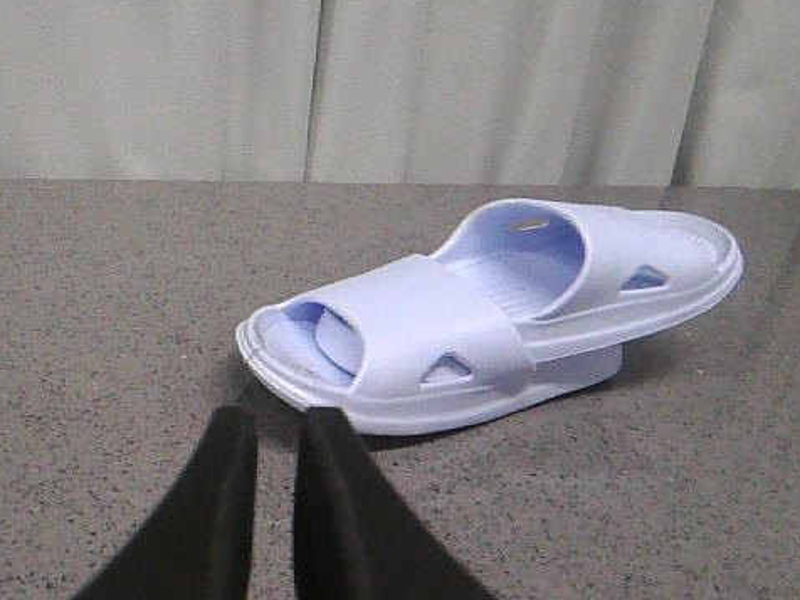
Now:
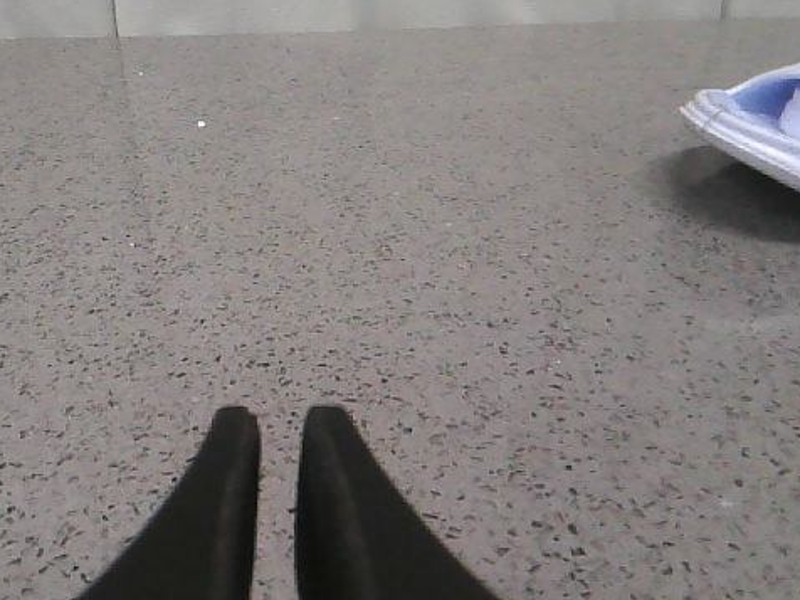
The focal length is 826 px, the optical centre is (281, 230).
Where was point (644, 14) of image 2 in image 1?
[243, 174]
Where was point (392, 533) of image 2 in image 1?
on the gripper
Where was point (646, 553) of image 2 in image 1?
out of view
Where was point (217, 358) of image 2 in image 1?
out of view
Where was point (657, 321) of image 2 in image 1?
hidden
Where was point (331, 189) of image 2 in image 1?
out of view
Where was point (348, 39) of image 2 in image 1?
out of view
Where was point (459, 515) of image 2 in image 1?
out of view
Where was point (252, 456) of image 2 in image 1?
on the gripper
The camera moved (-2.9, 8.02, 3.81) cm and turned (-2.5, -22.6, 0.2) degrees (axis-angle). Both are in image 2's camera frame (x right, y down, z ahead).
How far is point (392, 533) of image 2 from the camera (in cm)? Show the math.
Same point in image 1: it moves with the camera, so can't triangulate
Estimated depth: about 8.1 cm
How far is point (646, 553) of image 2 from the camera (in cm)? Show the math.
Same point in image 1: out of view, so can't triangulate
Estimated depth: about 18.7 cm
